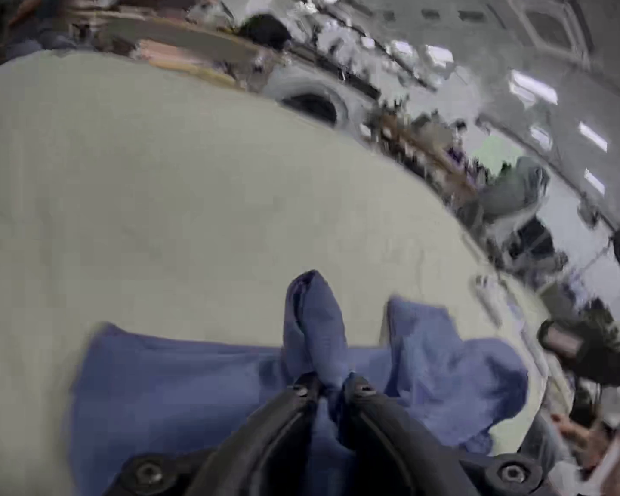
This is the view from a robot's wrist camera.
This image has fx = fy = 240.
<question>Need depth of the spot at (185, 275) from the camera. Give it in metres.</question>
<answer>The camera is 0.172 metres from the spot at (185, 275).</answer>
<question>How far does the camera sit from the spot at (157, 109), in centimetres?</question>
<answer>Roughly 33.7 centimetres from the viewpoint.</answer>
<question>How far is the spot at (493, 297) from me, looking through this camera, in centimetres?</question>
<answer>It's about 44.9 centimetres away.</answer>
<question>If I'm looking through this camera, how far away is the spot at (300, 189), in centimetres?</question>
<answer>About 36.6 centimetres.</answer>
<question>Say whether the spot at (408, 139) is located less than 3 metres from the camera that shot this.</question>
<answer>Yes</answer>
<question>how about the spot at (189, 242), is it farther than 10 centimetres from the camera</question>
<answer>Yes</answer>
